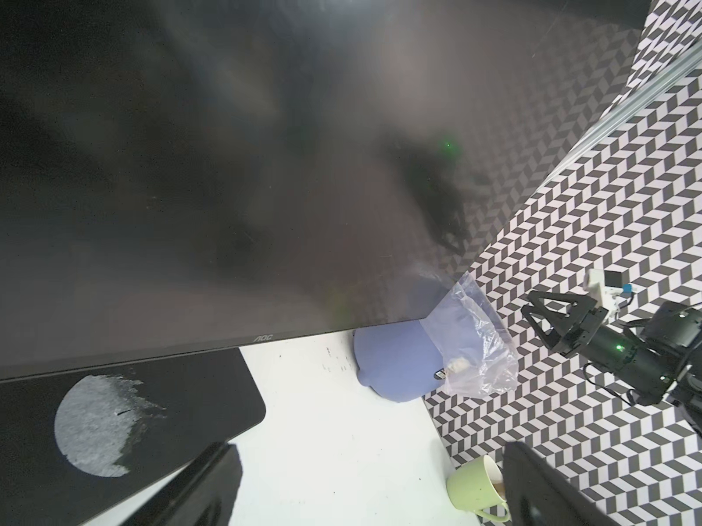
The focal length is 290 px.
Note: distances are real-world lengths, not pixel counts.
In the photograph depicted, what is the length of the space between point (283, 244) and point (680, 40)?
883mm

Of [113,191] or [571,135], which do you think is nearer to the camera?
[113,191]

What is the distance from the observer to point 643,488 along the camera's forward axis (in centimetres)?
56.8

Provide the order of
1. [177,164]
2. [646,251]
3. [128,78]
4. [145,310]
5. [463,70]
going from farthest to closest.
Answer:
[646,251] → [463,70] → [145,310] → [177,164] → [128,78]

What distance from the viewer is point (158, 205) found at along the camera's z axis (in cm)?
11.0

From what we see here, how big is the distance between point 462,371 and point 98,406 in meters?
0.484

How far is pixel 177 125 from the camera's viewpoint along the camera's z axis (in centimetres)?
9.8

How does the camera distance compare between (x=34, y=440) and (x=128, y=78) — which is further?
(x=34, y=440)

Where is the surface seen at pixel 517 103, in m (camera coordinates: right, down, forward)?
(0.118, -0.106, 0.215)

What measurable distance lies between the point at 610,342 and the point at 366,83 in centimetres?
50.0

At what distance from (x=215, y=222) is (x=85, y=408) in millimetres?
267

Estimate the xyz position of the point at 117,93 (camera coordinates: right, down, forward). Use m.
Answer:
(-0.066, -0.045, 0.084)

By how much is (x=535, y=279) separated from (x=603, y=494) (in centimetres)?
44.0

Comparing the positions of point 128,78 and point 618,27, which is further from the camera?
point 618,27

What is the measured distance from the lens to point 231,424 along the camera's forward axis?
35.3cm

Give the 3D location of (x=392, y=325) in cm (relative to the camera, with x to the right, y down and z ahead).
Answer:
(7.8, 11.0, 54.6)

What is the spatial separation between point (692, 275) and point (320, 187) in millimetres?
834

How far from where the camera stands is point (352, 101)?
0.440 feet

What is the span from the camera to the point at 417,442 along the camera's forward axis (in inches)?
24.32

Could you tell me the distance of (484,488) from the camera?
564 millimetres

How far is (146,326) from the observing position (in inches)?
5.59

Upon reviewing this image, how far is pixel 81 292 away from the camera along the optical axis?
111mm

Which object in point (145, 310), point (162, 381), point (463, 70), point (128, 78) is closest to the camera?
point (128, 78)
